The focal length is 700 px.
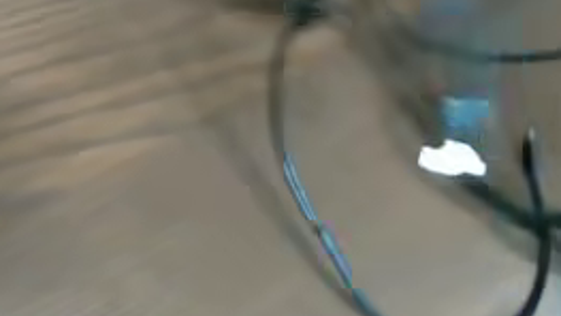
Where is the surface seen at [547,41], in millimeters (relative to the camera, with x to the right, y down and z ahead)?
(202, -89, 543)

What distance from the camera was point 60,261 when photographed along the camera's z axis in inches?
12.16

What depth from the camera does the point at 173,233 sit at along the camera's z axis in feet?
1.116

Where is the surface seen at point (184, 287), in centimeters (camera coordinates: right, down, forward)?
(-4.6, 6.2, 33.3)

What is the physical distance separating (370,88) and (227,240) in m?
0.146

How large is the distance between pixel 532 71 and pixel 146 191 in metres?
0.318

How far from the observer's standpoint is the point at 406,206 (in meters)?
0.416

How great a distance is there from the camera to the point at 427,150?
17.37 inches

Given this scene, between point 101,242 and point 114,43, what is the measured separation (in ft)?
0.358

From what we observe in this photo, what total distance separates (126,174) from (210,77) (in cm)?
7.8

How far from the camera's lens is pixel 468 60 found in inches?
19.37

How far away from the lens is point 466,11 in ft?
1.678

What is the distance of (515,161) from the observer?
18.72 inches

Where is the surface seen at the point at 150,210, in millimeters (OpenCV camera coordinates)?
(-64, 26, 339)

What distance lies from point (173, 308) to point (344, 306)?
9.5cm

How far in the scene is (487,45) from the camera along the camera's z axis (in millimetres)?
507

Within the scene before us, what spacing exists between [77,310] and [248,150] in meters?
0.126

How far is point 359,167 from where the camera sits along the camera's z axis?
41.0 centimetres
